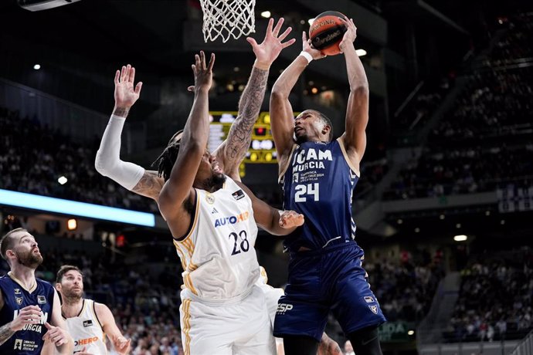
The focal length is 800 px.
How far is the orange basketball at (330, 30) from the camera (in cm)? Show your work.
Edge pixels: (327, 11), (327, 55)
Physical span ≈ 34.3 cm
Span in the image = 55 − 11 = 44 px
Distance = focal length × physical span / span in the image = 800 × 34.3 / 44 = 623.6 cm
